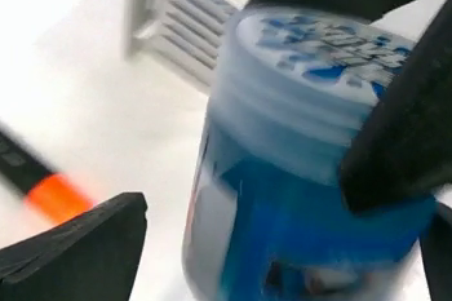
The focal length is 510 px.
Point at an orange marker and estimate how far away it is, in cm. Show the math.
Location: (48, 193)
Edge pixels: (9, 183), (31, 154)
Apparent span = √((31 - 9)² + (183 - 154)²) = 36 px
Real span ≈ 2.3 cm
Distance = focal length · real span / apparent span = 510 · 2.3 / 36 = 32.6 cm
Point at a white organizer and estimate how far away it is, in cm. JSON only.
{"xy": [180, 7], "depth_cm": 34.9}
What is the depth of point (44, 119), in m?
0.369
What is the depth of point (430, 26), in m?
0.088
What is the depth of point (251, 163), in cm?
10.4
